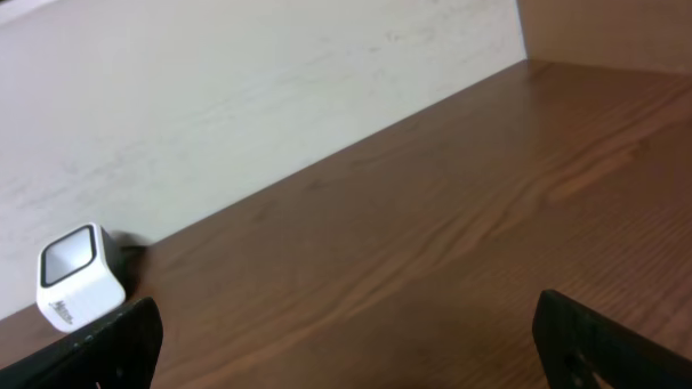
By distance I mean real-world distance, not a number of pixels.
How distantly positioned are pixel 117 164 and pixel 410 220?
434 millimetres

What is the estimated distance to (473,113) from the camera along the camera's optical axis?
0.57m

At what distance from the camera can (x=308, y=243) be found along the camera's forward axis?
1.445ft

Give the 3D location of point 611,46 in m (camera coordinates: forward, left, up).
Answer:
(0.521, -0.374, 0.209)

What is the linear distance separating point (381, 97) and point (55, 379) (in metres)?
0.60

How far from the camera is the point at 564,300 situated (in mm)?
87

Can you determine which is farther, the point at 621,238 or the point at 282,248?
the point at 282,248

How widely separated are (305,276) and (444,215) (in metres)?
0.16

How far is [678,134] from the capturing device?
367 mm

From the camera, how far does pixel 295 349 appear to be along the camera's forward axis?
0.32 meters

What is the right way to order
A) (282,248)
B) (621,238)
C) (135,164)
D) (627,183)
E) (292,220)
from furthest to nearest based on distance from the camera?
(135,164) > (292,220) > (282,248) > (627,183) > (621,238)

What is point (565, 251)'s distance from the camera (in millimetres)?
298

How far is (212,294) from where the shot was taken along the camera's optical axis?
0.42m

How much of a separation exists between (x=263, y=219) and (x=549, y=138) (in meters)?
0.39

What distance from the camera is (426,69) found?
0.63m

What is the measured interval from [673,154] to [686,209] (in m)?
0.08

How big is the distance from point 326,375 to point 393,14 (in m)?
0.52

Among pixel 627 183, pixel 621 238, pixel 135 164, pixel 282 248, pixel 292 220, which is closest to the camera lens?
pixel 621 238

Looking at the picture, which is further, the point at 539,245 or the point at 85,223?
the point at 85,223

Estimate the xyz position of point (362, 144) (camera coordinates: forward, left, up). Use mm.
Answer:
(627, -28, 85)

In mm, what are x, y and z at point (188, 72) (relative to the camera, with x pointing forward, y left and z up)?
(520, 223, 173)

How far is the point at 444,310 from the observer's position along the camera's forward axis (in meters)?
0.29
